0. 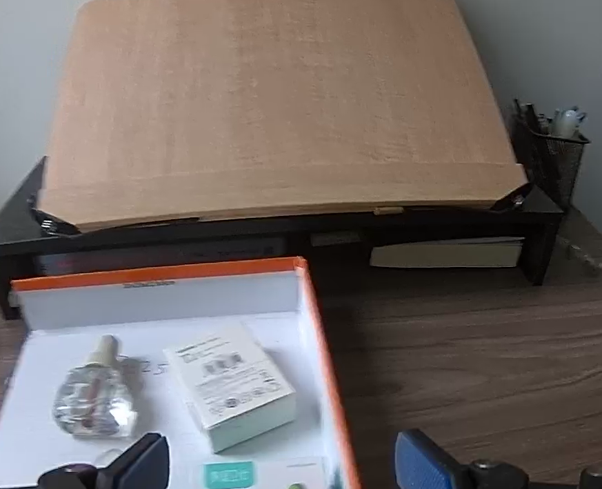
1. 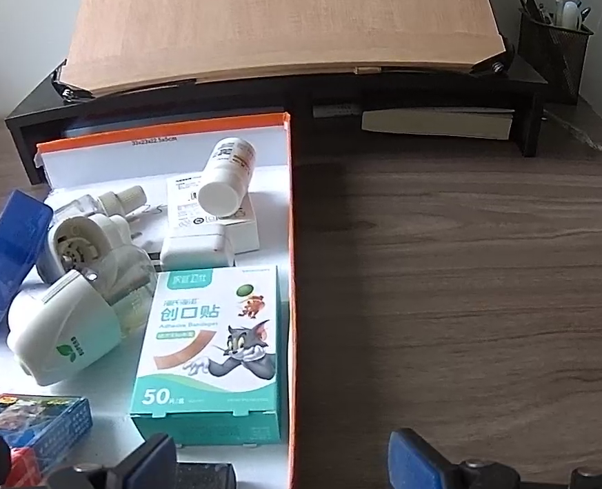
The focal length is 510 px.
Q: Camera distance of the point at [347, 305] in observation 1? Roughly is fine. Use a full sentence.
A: From the lens, the point at [347, 305] in observation 1 is about 31 centimetres away.
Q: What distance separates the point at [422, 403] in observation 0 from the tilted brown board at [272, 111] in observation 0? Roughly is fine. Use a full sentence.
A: Going straight from the point at [422, 403] in observation 0 to the tilted brown board at [272, 111] in observation 0 covers 25 centimetres.
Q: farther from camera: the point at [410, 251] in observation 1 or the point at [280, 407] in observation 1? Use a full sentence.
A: Ranking the point at [410, 251] in observation 1 and the point at [280, 407] in observation 1 by depth, the farther comes out as the point at [410, 251] in observation 1.
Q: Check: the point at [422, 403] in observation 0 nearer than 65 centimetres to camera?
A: yes
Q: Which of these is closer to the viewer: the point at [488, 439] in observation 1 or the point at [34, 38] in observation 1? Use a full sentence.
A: Comparing how far the point at [488, 439] in observation 1 and the point at [34, 38] in observation 1 are from the camera, the nearer is the point at [488, 439] in observation 1.
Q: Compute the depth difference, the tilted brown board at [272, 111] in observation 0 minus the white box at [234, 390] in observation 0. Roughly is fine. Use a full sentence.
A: The offset in depth of the tilted brown board at [272, 111] in observation 0 relative to the white box at [234, 390] in observation 0 is 12 centimetres.
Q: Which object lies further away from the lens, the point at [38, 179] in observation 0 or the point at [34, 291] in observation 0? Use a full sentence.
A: Depth comparison of the point at [38, 179] in observation 0 and the point at [34, 291] in observation 0: the farther is the point at [38, 179] in observation 0.
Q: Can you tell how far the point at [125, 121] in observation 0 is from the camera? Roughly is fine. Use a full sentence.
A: The z-distance from the camera to the point at [125, 121] in observation 0 is 40 centimetres.
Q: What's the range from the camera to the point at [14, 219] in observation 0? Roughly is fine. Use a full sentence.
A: The point at [14, 219] in observation 0 lies at roughly 39 centimetres from the camera.
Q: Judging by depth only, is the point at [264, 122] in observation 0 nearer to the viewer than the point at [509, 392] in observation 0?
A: no
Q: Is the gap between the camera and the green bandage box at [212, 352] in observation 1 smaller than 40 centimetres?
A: yes
